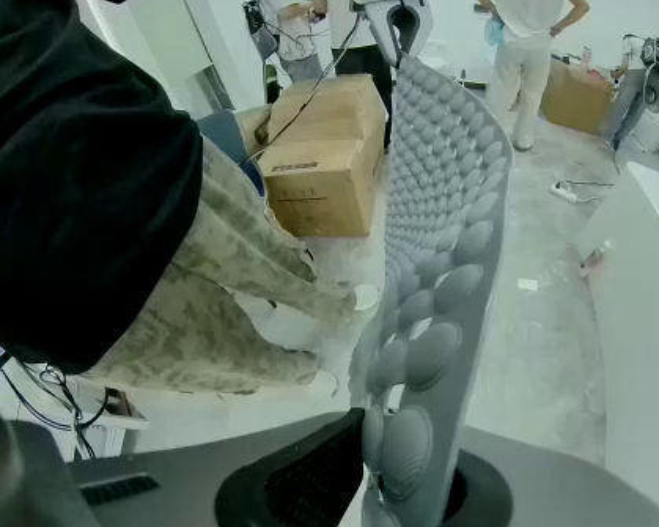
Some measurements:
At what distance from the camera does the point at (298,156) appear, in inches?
48.7 in
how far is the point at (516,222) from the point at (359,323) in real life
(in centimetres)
113.7 cm
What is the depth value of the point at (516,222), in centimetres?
117.6 cm
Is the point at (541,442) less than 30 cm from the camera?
no
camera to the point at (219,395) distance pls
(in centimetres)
109.7 cm
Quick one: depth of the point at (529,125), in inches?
55.5 in
